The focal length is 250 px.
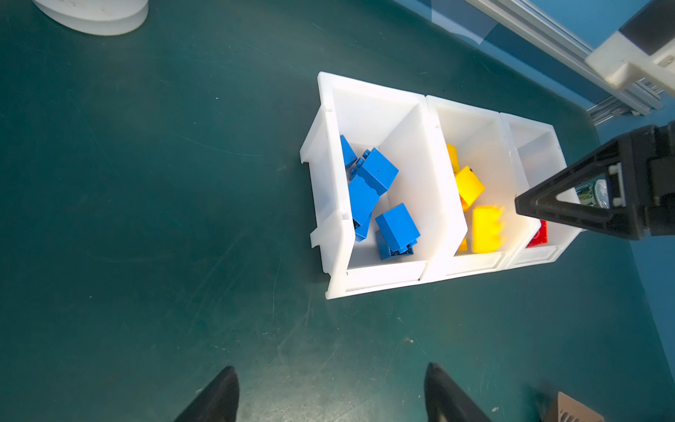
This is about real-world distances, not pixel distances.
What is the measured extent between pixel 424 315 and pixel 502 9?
1.565ft

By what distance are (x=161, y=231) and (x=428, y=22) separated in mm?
522

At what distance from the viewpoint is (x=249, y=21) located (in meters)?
0.303

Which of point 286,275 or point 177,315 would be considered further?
point 286,275

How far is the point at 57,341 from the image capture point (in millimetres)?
156

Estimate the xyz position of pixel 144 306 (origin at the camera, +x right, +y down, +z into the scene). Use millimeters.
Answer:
(-149, 69, 181)

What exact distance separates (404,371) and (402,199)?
0.564 ft

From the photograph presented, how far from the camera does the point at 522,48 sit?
51.5 cm

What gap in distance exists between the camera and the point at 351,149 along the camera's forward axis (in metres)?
0.284

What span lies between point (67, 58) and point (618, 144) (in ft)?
1.384

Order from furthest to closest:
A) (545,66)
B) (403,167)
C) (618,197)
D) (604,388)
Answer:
1. (545,66)
2. (604,388)
3. (403,167)
4. (618,197)

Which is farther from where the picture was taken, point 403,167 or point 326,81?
point 403,167

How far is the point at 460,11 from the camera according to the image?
1.506 feet

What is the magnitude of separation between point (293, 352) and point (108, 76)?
0.931ft

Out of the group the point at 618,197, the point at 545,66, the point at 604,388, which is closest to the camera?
the point at 618,197

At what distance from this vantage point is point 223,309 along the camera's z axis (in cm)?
20.1

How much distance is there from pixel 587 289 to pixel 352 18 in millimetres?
566

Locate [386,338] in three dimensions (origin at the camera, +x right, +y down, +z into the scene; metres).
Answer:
(0.051, 0.125, 0.251)

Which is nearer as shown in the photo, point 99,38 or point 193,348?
point 193,348

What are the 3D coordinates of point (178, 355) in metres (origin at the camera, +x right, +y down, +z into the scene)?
(-0.123, 0.104, 0.179)

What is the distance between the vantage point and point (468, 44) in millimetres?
501

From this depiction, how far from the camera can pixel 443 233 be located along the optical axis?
0.228m

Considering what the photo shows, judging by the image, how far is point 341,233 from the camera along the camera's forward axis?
0.606ft
